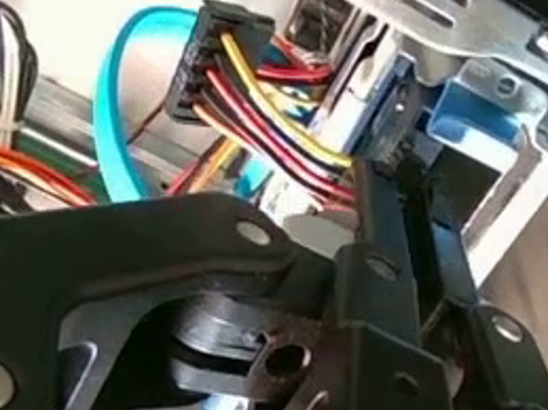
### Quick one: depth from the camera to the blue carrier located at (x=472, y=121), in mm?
150

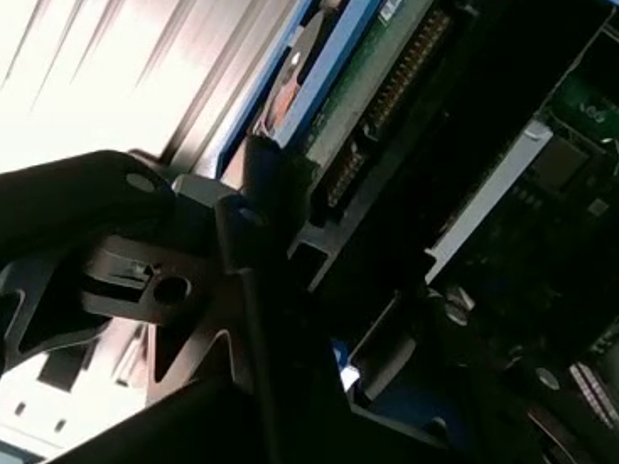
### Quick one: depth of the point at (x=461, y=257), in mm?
521

